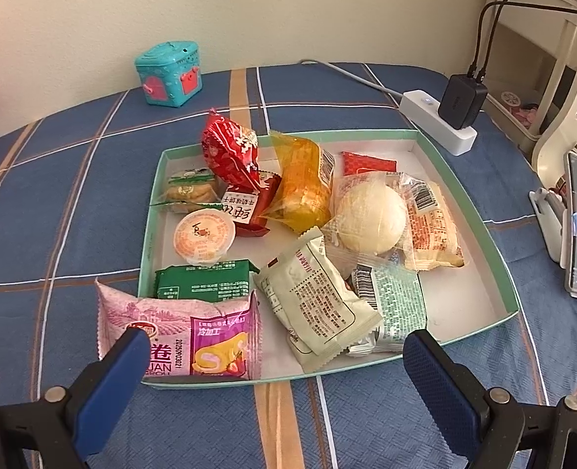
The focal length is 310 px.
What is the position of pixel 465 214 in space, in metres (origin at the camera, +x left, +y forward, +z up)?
(-0.177, 0.266, 0.020)

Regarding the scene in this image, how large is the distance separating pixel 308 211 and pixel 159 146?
0.224 meters

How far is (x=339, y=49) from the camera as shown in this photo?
1.582 ft

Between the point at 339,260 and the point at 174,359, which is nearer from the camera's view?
the point at 174,359

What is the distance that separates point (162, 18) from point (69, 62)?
192mm

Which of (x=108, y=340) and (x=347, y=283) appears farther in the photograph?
(x=347, y=283)

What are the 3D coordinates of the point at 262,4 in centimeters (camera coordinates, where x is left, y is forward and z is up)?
(3.7, 39.5, 38.0)

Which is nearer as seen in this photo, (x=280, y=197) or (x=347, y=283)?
(x=347, y=283)

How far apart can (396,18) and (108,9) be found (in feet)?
1.672

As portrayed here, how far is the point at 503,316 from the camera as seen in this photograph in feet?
0.683

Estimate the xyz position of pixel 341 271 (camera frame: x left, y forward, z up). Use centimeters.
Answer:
(-4.0, 22.7, -2.8)

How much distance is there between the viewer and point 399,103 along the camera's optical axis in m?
0.419

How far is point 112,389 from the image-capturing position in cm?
6.7

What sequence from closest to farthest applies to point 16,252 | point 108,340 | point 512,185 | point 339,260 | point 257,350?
point 108,340 → point 257,350 → point 339,260 → point 16,252 → point 512,185

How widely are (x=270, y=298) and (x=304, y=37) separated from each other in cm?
46.3

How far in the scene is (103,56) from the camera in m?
0.394

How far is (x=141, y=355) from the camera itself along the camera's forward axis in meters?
0.087

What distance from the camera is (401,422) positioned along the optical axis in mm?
175

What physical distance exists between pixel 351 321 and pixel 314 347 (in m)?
0.032

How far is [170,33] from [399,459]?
0.616 metres

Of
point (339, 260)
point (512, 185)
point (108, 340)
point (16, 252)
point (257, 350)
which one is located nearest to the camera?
point (108, 340)

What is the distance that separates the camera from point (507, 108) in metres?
0.514

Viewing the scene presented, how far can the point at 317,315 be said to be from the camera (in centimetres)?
19.4
